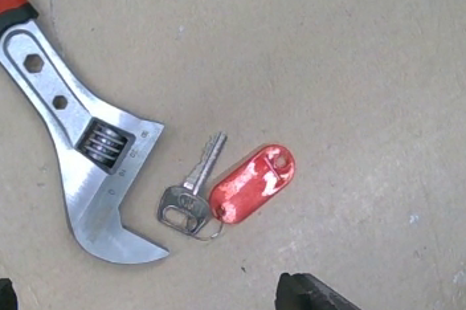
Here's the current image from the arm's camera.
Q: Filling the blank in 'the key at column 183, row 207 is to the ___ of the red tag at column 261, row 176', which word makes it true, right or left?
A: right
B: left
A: B
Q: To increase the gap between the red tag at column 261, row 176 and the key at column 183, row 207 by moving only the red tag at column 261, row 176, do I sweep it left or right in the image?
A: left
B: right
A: B
